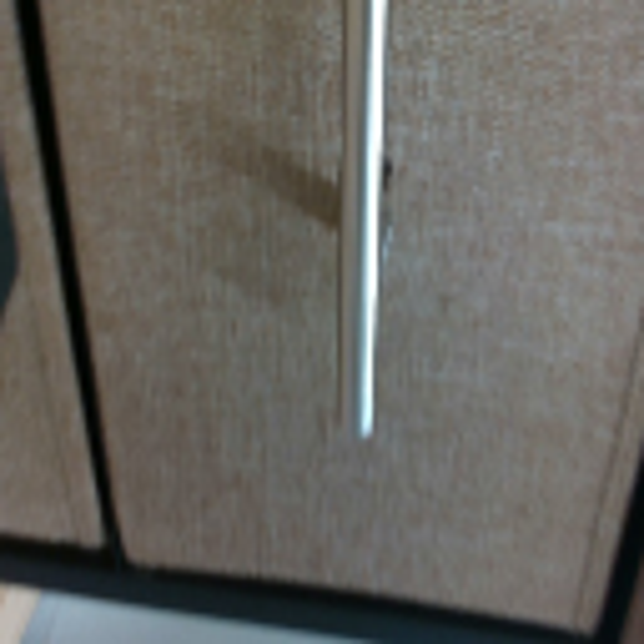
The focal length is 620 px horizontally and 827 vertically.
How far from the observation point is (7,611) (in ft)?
1.97

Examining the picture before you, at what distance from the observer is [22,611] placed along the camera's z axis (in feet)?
2.04
